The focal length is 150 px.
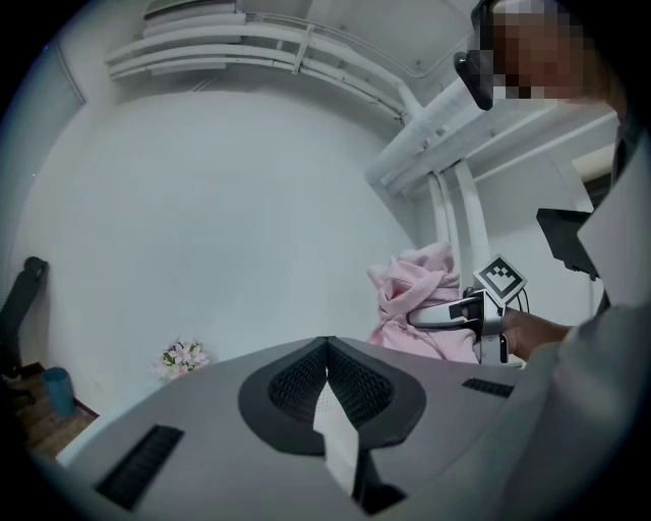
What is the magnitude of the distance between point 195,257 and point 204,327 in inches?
12.86

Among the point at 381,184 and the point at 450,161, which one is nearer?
the point at 450,161

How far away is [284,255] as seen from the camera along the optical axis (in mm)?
751

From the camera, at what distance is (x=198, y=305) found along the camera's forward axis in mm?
577

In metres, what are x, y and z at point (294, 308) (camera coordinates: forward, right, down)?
(0.734, -0.153, 0.235)

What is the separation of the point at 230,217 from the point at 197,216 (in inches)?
6.77

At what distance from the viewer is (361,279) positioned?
0.889 metres

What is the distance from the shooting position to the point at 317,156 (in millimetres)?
910

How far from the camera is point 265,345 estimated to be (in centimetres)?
66.0

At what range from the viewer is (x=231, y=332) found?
614mm

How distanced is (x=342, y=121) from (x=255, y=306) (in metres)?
1.555

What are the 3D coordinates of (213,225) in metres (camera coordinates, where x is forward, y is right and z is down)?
(0.644, -0.549, -0.177)

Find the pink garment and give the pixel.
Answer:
(407, 289)

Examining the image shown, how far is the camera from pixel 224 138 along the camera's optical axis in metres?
0.702

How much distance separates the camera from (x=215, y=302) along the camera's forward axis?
60.7cm

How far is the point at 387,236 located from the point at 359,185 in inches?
15.85

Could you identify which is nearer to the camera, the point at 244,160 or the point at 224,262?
the point at 224,262

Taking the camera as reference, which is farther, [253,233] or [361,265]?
[361,265]
